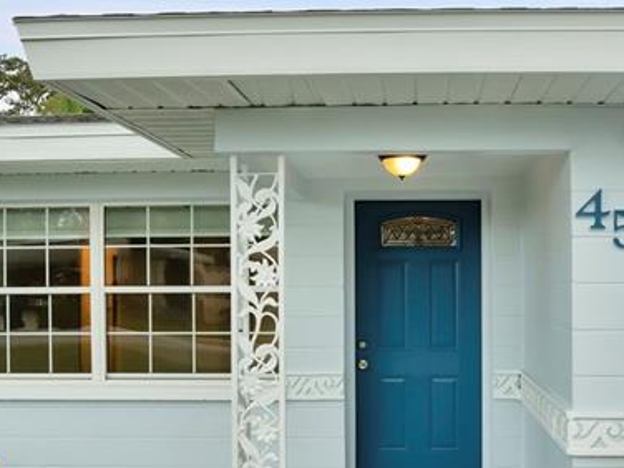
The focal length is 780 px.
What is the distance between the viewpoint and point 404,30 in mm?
3158

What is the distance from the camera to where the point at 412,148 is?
365 centimetres

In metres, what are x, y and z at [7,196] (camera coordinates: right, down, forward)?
(-2.23, -0.26, 6.31)

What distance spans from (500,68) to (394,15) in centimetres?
47

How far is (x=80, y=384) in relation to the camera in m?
6.15

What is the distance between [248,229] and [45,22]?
117 centimetres

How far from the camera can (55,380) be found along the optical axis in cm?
622

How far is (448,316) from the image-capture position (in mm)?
5463

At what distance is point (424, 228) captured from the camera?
557cm

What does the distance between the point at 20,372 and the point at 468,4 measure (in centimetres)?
470

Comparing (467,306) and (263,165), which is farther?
(467,306)

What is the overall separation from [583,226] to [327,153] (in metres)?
1.26

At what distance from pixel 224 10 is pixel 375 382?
309cm

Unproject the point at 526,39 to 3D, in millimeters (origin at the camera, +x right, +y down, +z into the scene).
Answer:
(864, -769, 3076)

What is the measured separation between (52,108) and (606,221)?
57.0 ft

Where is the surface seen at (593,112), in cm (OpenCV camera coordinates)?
(131, -56, 352)

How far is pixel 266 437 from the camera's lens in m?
3.80

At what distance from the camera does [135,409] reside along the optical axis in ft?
19.5

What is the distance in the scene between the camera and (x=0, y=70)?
75.7ft
